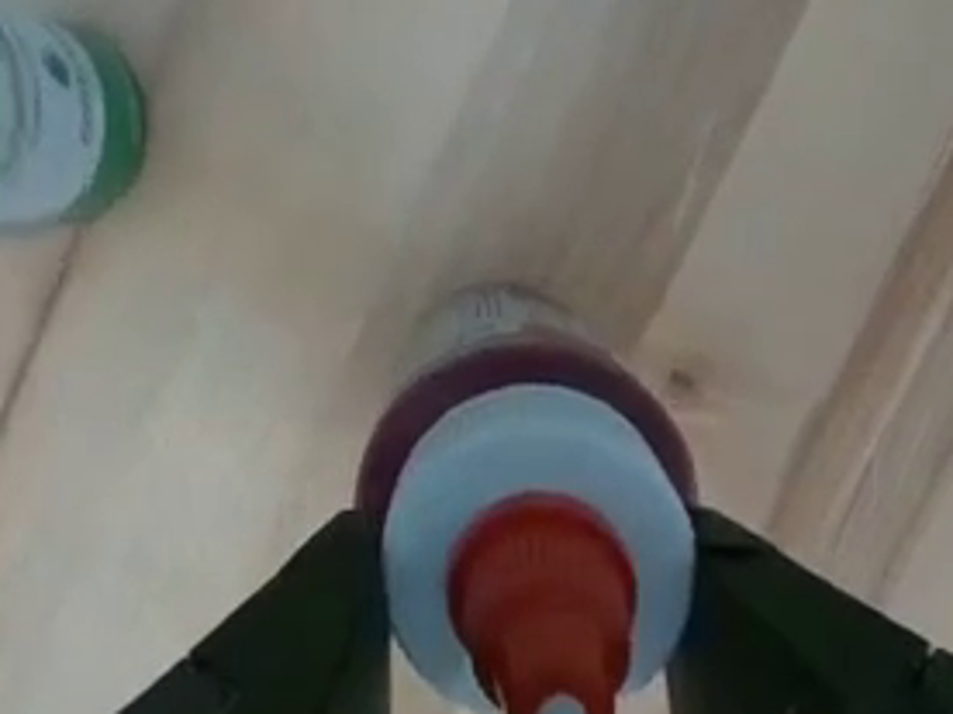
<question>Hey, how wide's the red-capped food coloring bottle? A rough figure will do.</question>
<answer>~35 mm</answer>
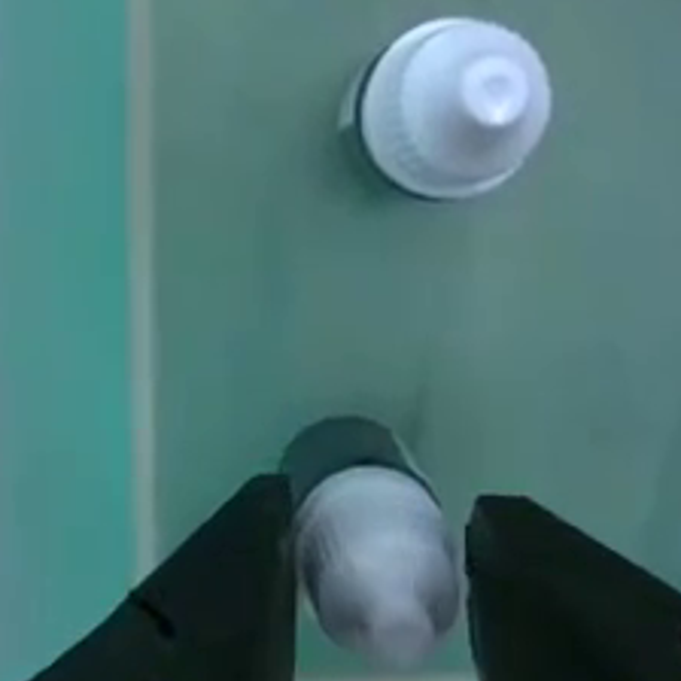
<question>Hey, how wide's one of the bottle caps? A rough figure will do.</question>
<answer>~18 mm</answer>
